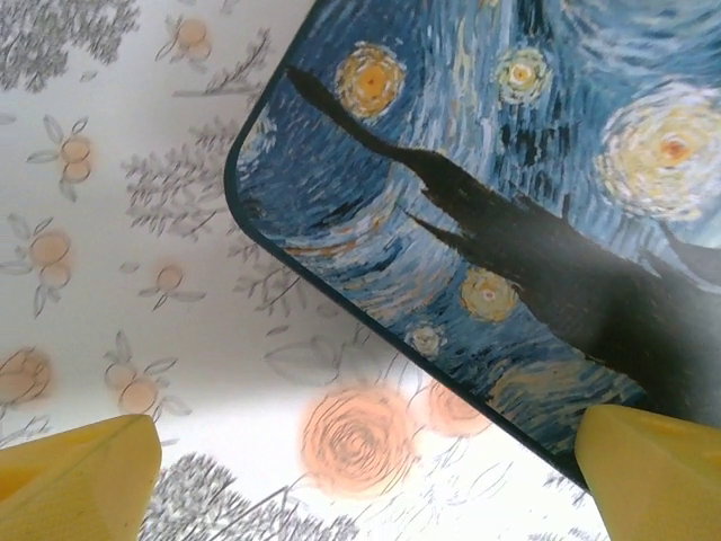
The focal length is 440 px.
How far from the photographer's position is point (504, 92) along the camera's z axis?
0.337 ft

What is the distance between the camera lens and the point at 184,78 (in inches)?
6.49

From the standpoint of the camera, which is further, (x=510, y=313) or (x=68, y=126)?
(x=68, y=126)

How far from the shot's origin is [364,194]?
0.105 meters

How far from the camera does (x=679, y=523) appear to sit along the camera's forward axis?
0.223ft

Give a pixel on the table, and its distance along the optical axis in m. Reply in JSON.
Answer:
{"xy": [124, 237], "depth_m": 0.156}

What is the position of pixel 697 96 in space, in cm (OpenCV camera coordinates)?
(7.0, -3.7, 9.1)

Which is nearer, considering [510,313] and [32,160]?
[510,313]

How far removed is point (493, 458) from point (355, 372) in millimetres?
59

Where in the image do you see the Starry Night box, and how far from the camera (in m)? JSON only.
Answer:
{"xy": [507, 192], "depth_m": 0.100}

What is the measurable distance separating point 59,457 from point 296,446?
0.294 ft

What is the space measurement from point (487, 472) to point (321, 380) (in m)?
0.068

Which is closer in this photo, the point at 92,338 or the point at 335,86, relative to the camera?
the point at 335,86

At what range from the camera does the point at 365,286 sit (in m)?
0.105

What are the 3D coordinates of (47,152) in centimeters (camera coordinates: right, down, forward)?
(-11.5, -4.3, 15.8)

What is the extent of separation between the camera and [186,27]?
0.549ft

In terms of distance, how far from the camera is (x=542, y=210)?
99 millimetres

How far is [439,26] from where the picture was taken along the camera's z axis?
10.5 centimetres

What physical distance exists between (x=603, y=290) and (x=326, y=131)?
0.239 ft
